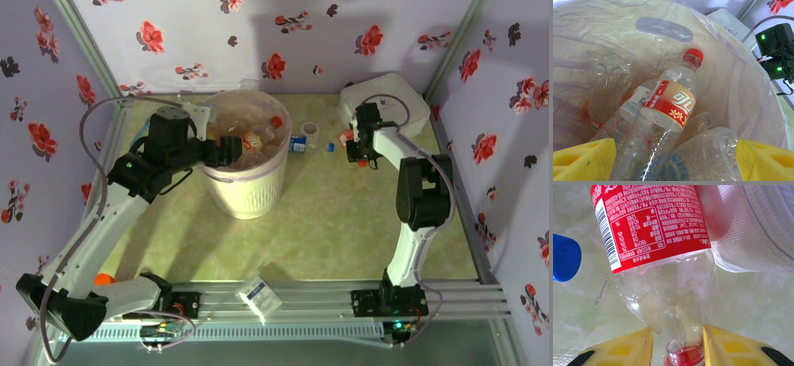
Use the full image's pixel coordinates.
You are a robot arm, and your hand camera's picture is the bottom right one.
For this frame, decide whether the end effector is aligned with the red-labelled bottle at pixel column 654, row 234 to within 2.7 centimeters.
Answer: no
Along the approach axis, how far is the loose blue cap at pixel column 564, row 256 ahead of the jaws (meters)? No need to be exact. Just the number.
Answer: 0.02
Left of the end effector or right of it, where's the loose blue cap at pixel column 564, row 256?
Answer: left
